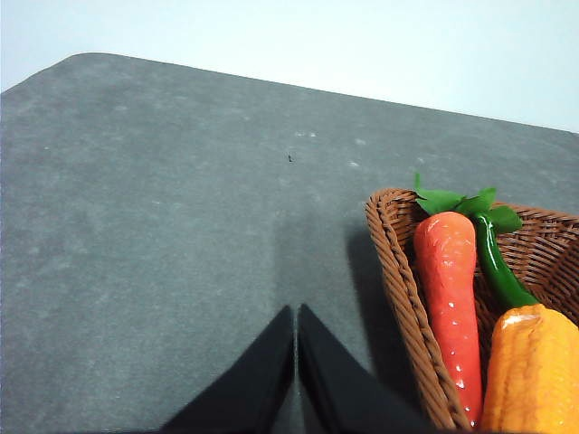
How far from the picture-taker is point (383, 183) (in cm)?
47.1

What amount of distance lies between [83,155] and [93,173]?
0.04 meters

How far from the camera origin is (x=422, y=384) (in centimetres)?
18.2

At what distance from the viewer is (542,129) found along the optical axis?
2.491 feet

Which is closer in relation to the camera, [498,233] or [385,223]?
[385,223]

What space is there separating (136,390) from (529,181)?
1.735 feet

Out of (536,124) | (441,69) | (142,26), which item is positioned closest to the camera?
(142,26)

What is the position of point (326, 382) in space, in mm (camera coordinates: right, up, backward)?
(5, -33, -82)

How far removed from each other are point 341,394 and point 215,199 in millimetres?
324

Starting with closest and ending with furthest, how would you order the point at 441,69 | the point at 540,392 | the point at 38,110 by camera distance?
the point at 540,392
the point at 38,110
the point at 441,69

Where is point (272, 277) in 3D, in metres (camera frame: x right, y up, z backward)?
(-0.022, -0.046, -0.312)

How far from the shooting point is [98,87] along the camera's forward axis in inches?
22.04

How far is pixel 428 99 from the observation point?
2.437ft

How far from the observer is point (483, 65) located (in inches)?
27.87

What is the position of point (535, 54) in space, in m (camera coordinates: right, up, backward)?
(0.395, 0.274, -0.698)

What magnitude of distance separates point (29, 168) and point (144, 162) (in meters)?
0.10

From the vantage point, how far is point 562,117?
0.77m

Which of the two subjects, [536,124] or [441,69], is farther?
[536,124]

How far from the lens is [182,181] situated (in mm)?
400

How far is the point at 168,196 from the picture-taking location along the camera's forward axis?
0.38 m

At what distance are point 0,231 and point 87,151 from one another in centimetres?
13.7

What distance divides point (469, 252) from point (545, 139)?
559mm
